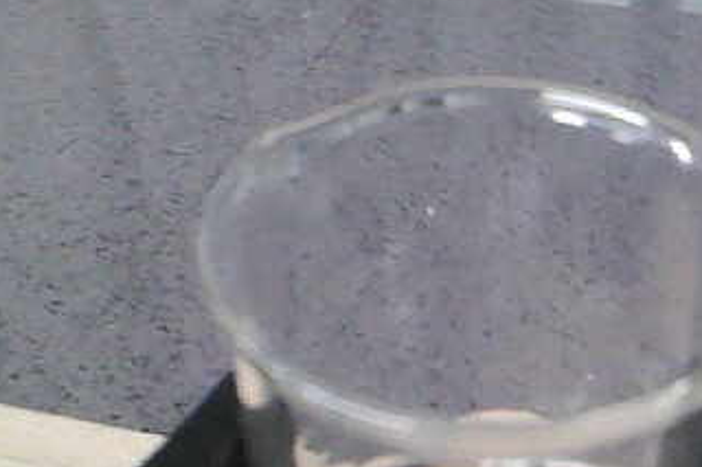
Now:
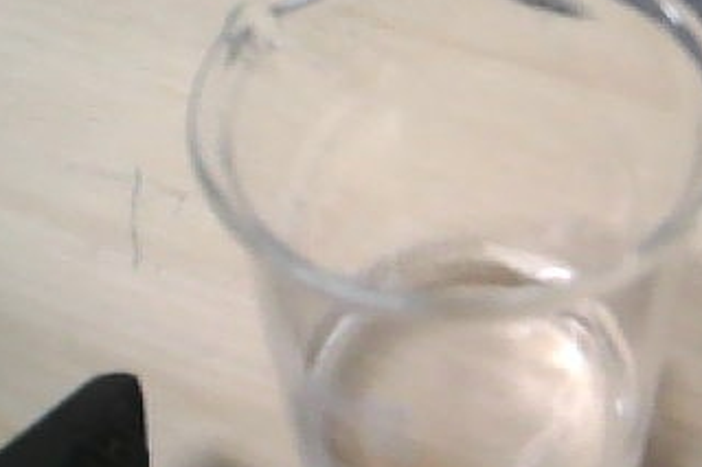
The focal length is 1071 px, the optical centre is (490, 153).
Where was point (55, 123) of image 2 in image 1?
out of view
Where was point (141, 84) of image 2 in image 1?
out of view
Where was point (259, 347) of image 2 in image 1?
out of view
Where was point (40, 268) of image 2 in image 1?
out of view
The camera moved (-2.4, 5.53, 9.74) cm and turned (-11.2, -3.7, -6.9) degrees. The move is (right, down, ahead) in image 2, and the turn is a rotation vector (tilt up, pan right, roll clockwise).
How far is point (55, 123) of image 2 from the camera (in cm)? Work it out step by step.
Same point in image 1: out of view, so can't triangulate
Depth by eye ~ 18.0 cm
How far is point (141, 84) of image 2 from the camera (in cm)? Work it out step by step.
Same point in image 1: out of view, so can't triangulate
Depth by eye ~ 18.7 cm
